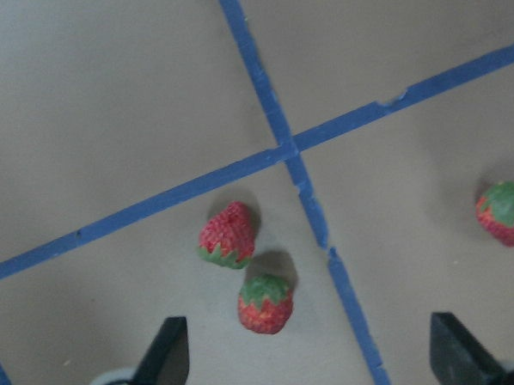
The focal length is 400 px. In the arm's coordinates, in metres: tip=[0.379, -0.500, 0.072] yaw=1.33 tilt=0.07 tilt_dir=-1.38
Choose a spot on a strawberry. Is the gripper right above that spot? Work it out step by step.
Strawberry: pixel (510, 208)
Going straight down, the gripper lands at: (306, 260)
Gap right in the image ≈ 0.102 m
Gap up in the image ≈ 0.035 m
Image right, in the arm's axes = (cos(yaw), sin(yaw)) = (cos(1.33), sin(1.33)) = (0.238, 0.971)
Image up, in the arm's axes = (-sin(yaw), cos(yaw)) = (-0.971, 0.238)
Move = gap right · image right + gap up · image up = 0.102 · (0.238, 0.971) + 0.035 · (-0.971, 0.238) = (-0.010, 0.107) m
Goal = tip + move = (0.379, -0.500) + (-0.010, 0.107) = (0.369, -0.393) m
Length of the move = √((-0.010)² + 0.107²) = 0.107 m
Lined up (within 0.02 m)? 0.107 ≥ 0.02, so no
